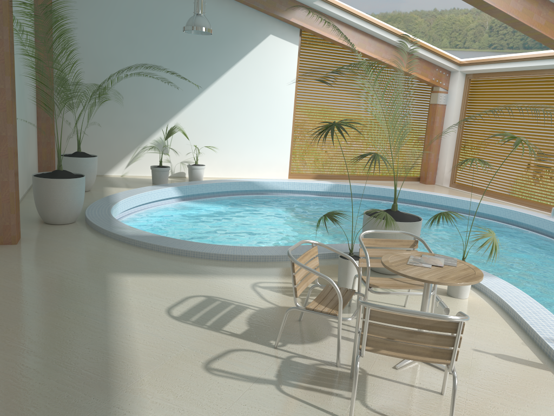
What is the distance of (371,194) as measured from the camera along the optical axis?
11.7 meters

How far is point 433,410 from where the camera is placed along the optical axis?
116 inches

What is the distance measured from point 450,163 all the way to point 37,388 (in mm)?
12135

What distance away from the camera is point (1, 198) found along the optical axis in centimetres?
534

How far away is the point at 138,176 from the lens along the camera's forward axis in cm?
1094

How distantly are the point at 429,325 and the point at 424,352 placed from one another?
0.19m

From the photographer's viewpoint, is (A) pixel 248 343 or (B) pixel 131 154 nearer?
(A) pixel 248 343

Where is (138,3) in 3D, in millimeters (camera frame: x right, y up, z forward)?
(-2939, 4342, 10200)

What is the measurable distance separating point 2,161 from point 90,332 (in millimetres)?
2747

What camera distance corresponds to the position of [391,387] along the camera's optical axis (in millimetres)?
3162

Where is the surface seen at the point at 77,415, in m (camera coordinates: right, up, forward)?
(-1.10, -1.14, 2.65)

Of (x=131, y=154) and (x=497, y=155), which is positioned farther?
(x=497, y=155)

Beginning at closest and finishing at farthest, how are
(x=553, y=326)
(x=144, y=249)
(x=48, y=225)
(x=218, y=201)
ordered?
(x=553, y=326) → (x=144, y=249) → (x=48, y=225) → (x=218, y=201)

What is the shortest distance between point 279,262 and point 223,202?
4.76 meters

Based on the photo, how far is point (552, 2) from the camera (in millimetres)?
7335

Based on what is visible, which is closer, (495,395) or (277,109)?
(495,395)

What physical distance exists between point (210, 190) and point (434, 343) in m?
8.10

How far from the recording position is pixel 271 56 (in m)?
11.4

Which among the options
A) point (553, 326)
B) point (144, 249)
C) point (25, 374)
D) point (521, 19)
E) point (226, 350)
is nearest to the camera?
point (25, 374)

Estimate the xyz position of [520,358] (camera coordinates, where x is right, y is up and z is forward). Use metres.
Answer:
(1.87, -1.15, 3.69)

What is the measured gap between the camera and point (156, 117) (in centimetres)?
1082

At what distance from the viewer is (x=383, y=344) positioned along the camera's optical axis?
275cm

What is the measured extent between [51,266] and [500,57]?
10.7 meters
